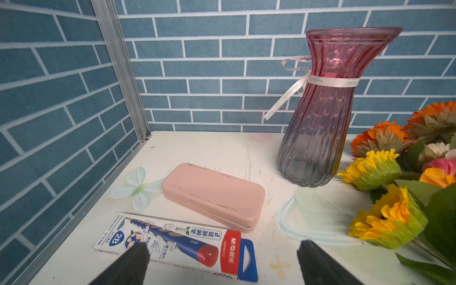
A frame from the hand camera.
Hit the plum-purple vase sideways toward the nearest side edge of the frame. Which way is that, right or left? right
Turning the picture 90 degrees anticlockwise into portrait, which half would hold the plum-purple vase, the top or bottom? top
